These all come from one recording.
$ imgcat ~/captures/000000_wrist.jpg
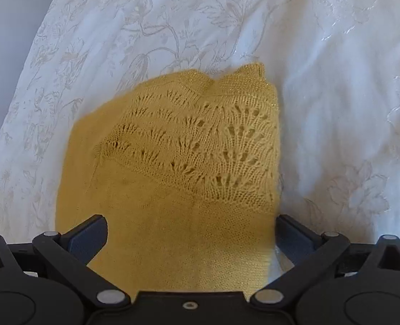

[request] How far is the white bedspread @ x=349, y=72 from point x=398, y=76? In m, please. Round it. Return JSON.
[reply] {"result_m": 0.03}
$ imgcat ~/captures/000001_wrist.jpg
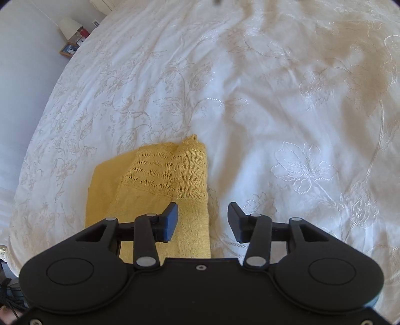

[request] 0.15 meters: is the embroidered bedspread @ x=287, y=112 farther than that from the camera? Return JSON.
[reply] {"result": true}
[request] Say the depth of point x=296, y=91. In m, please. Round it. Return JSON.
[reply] {"result_m": 0.20}
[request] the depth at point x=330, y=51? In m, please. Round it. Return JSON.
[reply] {"result_m": 0.20}
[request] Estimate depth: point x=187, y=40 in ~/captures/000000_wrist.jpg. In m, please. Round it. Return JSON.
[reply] {"result_m": 0.20}
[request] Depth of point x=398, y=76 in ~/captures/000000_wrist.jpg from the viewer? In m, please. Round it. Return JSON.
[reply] {"result_m": 0.10}
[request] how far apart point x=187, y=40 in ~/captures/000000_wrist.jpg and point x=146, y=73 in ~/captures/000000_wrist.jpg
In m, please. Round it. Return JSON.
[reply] {"result_m": 0.05}
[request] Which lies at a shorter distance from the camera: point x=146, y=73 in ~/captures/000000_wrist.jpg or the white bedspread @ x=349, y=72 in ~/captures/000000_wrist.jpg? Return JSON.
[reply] {"result": "white bedspread @ x=349, y=72 in ~/captures/000000_wrist.jpg"}
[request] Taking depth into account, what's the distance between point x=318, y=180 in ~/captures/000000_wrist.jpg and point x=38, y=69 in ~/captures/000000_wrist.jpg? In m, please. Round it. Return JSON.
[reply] {"result_m": 0.60}
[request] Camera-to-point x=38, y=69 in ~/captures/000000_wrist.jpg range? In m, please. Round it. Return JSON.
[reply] {"result_m": 0.49}
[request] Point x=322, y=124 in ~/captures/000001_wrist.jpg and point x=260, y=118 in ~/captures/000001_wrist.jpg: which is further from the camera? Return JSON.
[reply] {"result": "point x=260, y=118 in ~/captures/000001_wrist.jpg"}
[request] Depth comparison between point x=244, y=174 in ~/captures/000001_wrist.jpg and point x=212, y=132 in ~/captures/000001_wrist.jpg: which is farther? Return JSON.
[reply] {"result": "point x=212, y=132 in ~/captures/000001_wrist.jpg"}
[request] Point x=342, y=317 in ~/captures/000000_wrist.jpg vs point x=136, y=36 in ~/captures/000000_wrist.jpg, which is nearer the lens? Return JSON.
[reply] {"result": "point x=342, y=317 in ~/captures/000000_wrist.jpg"}
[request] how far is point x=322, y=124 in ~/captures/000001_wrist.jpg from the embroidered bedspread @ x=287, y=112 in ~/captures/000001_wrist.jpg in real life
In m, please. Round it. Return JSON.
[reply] {"result_m": 0.04}
